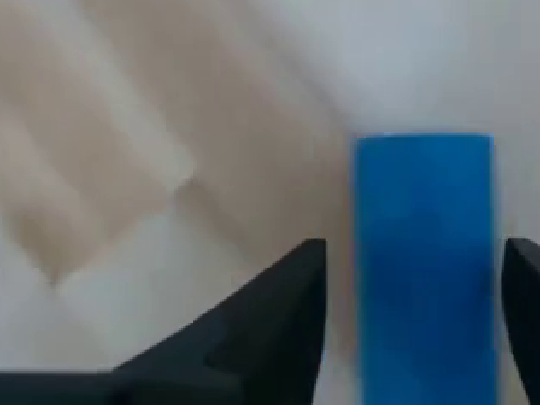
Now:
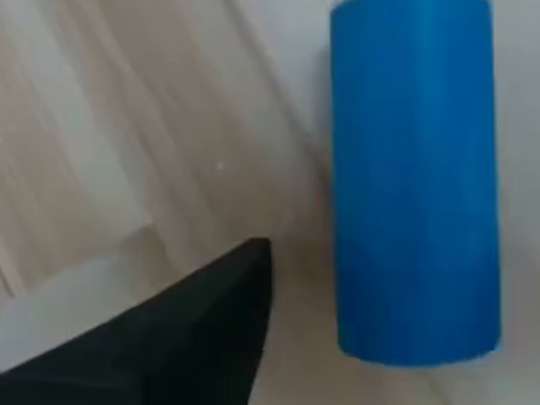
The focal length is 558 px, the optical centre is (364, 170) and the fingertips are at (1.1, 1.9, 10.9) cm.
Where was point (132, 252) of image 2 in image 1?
[185, 202]
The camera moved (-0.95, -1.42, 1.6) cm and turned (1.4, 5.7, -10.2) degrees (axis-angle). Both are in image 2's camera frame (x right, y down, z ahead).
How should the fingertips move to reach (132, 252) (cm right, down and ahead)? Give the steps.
Same point in image 1: (185, 202)
Lens distortion: small
With the camera's turn undone = (185, 202) rotated by (-1.4, -5.7, 10.2) degrees = (117, 179)
Disparity in y = 179 - 252 = -73 px
Pixels from centre = 179 - 170 = 9 px
Depth = (focal length × move down - pixels from centre × move ahead) / disparity = (558 × (-1.42) - 9 × 1.6) / (-73) = (-792.36 - 14.4) / (-73) = -806.76 / (-73) = 11.1 cm
Right of the camera = (x - centre x) × depth / focal length = (132 - 364) × 11.1 / 558 = -4.6 cm
Down from the camera = (y - centre y) × depth / focal length = (252 - 170) × 11.1 / 558 = 1.6 cm
From the fingertips = (right, down, depth) - fingertips = (-4.6, 1.6, 11.1) - (1.1, 1.9, 10.9) = (-5.7, -0.3, 0.2) cm
Would the fingertips close on that exact spot? no
